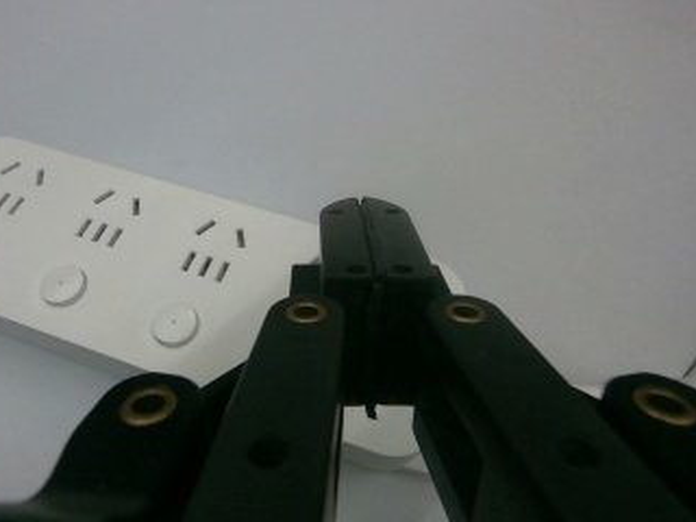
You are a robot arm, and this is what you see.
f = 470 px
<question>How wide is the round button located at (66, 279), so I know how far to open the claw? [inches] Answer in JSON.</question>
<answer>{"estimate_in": 0.6}</answer>
